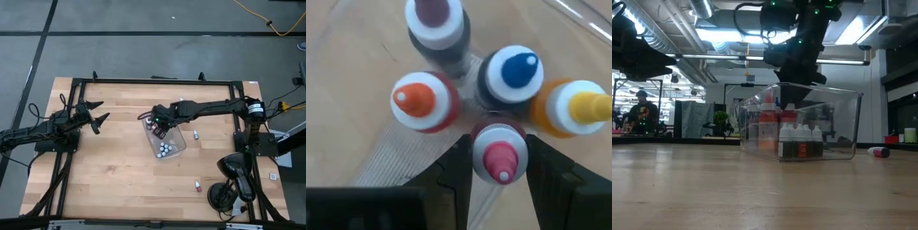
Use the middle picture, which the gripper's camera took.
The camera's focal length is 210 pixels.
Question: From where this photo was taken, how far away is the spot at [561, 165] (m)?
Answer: Around 0.071 metres.

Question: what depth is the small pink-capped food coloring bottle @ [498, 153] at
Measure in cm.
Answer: Around 8.7 centimetres.

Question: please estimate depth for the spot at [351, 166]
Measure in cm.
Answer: Around 20.2 centimetres.

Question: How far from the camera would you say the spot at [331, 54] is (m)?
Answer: Around 0.202 metres.

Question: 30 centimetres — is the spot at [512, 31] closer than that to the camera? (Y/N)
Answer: Y.

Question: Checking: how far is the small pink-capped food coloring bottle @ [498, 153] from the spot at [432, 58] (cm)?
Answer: Around 6.7 centimetres.

